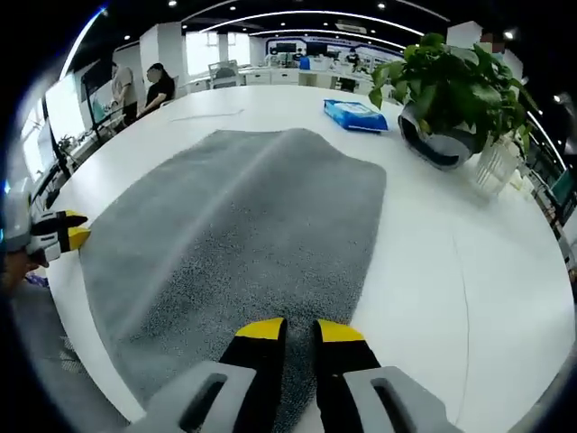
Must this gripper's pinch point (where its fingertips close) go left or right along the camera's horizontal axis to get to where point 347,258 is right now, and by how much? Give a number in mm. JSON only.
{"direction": "right", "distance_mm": 28}

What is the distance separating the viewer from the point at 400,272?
0.489 ft

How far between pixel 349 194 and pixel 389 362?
16.1 centimetres

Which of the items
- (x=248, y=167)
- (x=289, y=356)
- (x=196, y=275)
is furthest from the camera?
(x=248, y=167)

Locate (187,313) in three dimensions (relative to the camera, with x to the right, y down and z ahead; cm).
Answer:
(-7.6, 5.7, 10.7)

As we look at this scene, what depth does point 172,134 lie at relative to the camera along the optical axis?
13.75 inches

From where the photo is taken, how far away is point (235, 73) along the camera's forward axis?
1.83 metres

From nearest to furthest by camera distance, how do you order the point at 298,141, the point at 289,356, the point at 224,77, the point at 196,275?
1. the point at 289,356
2. the point at 196,275
3. the point at 298,141
4. the point at 224,77

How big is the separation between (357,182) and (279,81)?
257.9 centimetres

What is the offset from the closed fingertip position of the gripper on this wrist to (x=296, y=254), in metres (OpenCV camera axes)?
(-0.012, -0.037, 0.014)

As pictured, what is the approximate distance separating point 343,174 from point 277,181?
0.260 ft

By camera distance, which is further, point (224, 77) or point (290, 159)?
point (224, 77)

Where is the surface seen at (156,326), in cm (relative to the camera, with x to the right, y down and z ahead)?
(-10.1, 6.9, 9.6)

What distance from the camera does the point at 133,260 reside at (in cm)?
13.5

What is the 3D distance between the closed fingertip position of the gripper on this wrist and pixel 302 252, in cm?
4.3

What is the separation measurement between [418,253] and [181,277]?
212mm

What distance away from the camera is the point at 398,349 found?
10.6 centimetres

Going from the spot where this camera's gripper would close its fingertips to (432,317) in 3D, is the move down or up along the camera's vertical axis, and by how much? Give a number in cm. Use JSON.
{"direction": "down", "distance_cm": 2.0}

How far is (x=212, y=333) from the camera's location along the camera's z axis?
102mm

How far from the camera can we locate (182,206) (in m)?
0.18

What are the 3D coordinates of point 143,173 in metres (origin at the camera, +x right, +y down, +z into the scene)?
(-0.267, -0.099, 0.241)

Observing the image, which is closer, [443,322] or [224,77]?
[443,322]

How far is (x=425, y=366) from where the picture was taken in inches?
3.68

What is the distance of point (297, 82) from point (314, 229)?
2.60 metres

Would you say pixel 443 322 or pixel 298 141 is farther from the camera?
pixel 298 141

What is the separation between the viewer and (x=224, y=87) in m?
1.96

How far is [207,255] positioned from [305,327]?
88mm
